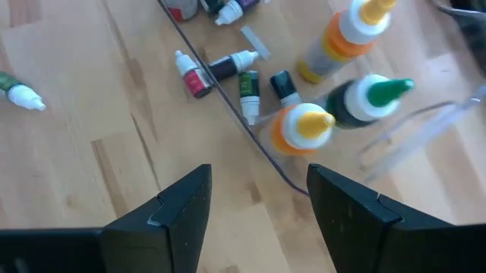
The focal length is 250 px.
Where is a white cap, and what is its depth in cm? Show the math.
Position in the image: (23, 95)
Edges: (23, 106), (32, 89)
Size in pixels = √((32 − 23)² + (106 − 89)²) = 19 px
True size ≈ 1.6 cm
Depth = focal length × true size / size in pixels = 250 × 1.6 / 19 = 21.1 cm
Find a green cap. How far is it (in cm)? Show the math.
Position in the image: (385, 91)
Edges: (369, 101), (407, 78)
Size in pixels = √((407 − 369)² + (101 − 78)²) = 44 px
True size ≈ 2.3 cm
Depth = focal length × true size / size in pixels = 250 × 2.3 / 44 = 13.1 cm
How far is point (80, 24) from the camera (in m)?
0.239
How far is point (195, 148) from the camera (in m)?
0.237
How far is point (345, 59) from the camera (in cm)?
18.6
